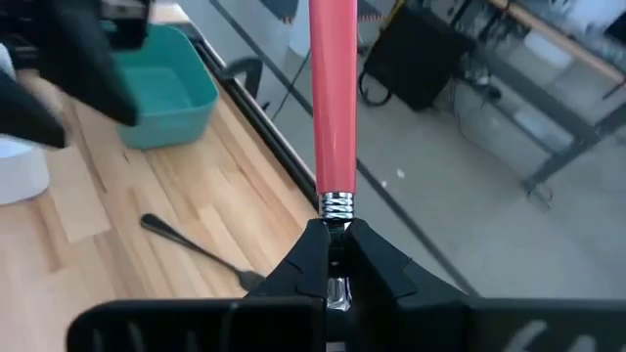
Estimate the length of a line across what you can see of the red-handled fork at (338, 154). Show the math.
Real span ~ 1.3 cm
Edge pixels: (316, 154), (355, 154)
Span in the image = 355 - 316 = 39 px
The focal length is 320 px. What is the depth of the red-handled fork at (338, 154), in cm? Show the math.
Distance = focal length * real span / span in the image = 320 * 1.3 / 39 = 10.7 cm
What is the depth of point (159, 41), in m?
0.520
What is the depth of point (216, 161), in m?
0.481
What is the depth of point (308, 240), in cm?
8.6
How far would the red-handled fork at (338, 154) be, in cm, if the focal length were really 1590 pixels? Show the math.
Distance = focal length * real span / span in the image = 1590 * 1.3 / 39 = 53.0 cm
